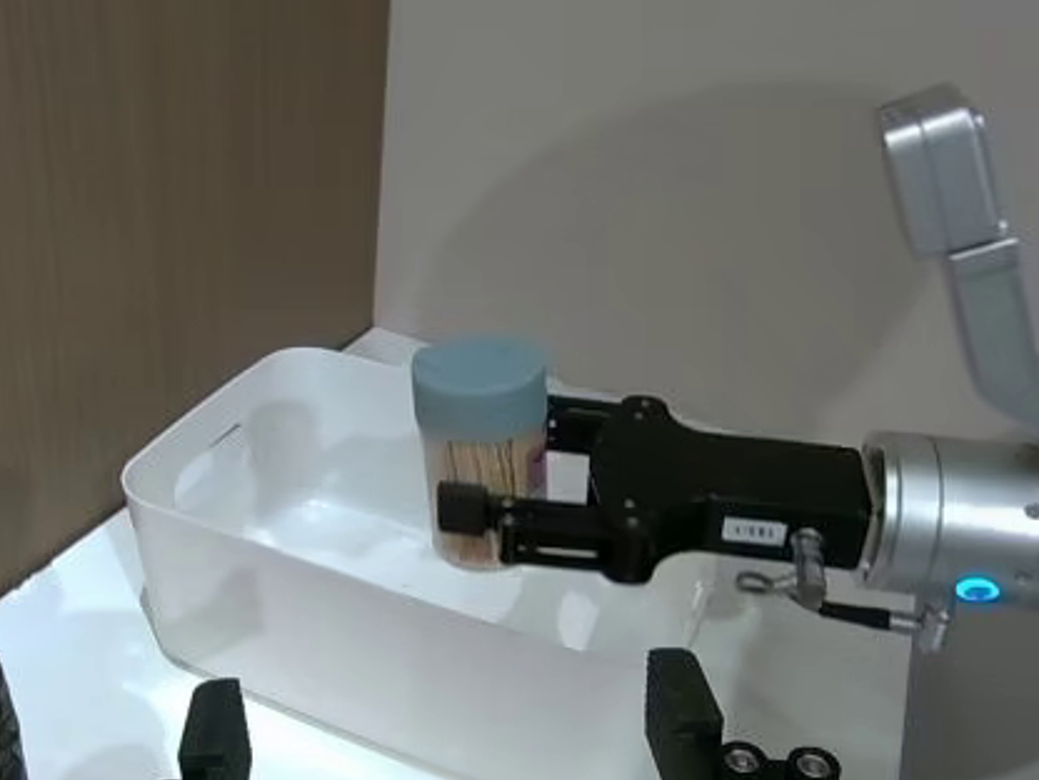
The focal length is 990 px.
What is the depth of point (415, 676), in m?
0.467
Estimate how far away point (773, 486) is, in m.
0.349
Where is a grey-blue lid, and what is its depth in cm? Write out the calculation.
Location: (478, 386)
Edges: (413, 390), (545, 390)
Apparent size = 545 - 413 = 132 px
Physical size ≈ 4.7 cm
Distance = focal length · physical size / apparent size = 990 · 4.7 / 132 = 35.2 cm
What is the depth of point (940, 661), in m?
0.802
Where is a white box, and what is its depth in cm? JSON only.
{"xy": [298, 581], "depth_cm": 46.9}
